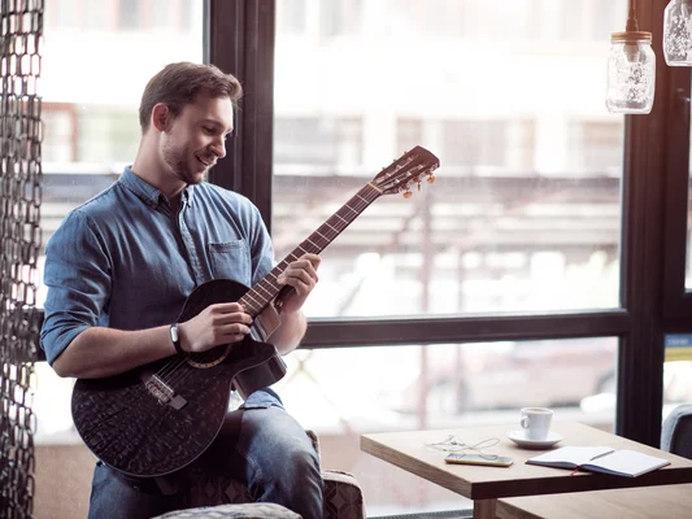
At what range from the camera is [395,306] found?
10.6ft

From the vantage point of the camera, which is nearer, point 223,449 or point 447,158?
point 223,449

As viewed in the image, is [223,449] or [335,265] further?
[335,265]

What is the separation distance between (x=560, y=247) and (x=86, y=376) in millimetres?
1600

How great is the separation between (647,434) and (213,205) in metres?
1.63

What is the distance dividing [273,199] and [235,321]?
0.82 metres

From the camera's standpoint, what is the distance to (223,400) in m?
2.35

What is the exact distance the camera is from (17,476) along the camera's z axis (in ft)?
6.85

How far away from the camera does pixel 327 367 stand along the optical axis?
3.19m

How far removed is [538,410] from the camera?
264cm

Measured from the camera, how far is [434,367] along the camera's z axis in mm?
3295

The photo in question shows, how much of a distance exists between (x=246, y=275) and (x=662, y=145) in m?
1.48

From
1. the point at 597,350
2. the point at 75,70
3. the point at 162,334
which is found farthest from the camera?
the point at 597,350

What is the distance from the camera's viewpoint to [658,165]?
3404mm

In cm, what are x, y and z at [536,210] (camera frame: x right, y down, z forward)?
(57, -15, 335)

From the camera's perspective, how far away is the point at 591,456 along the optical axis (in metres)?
2.48

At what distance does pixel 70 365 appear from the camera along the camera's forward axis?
2347mm

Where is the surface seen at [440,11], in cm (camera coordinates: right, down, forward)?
(27, -72, 321)

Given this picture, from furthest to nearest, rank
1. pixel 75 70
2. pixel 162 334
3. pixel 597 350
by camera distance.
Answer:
pixel 597 350 > pixel 75 70 > pixel 162 334

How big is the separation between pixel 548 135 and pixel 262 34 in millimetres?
923

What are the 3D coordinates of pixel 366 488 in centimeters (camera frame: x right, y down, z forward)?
(6, 67, 326)

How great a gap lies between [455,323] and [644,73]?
1088mm
